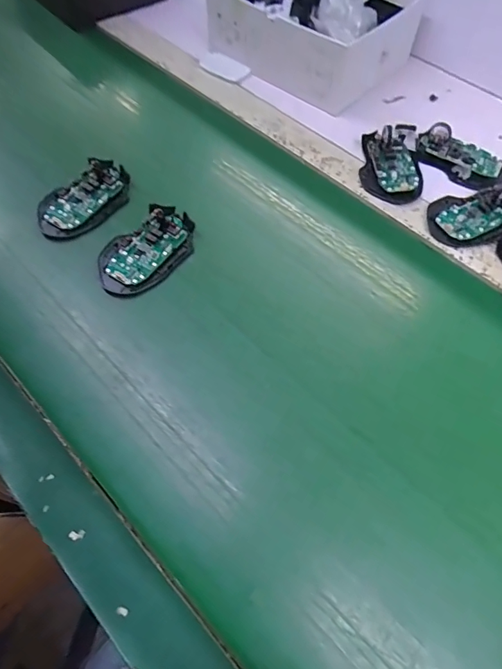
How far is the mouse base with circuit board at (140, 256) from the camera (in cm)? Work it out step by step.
Edge pixels: (105, 291), (188, 215)
Physical size ≈ 11.7 cm
Apparent size = √((188 - 105)² + (291 - 215)²) = 113 px
Focal length ≈ 440 px
Distance from the camera = focal length × physical size / apparent size = 440 × 11.7 / 113 = 45.6 cm
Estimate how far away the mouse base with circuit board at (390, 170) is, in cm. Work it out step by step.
Edge pixels: (391, 125), (391, 204)
Physical size ≈ 9.4 cm
Apparent size = 204 - 125 = 79 px
Distance from the camera = focal length × physical size / apparent size = 440 × 9.4 / 79 = 52.4 cm
